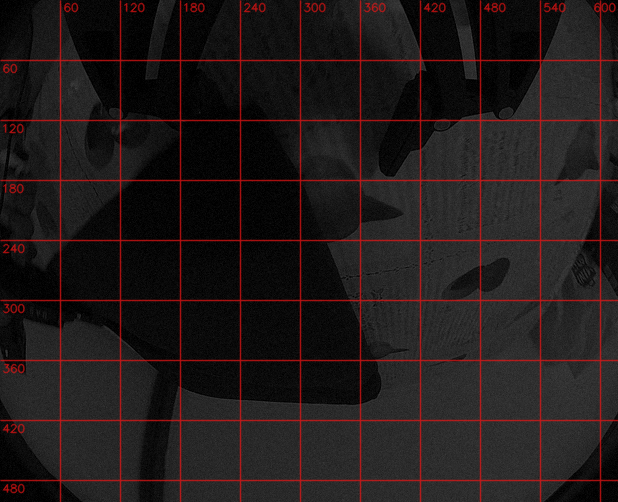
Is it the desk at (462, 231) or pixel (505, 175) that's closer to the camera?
pixel (505, 175)
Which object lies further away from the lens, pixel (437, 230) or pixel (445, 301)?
pixel (445, 301)
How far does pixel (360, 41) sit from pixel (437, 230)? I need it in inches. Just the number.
4.9
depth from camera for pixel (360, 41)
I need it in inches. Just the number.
3.1
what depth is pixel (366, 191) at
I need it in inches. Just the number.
5.1
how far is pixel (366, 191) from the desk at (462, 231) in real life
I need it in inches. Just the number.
3.2
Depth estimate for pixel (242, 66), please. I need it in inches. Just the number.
3.4
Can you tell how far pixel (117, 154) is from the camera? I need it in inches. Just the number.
4.5
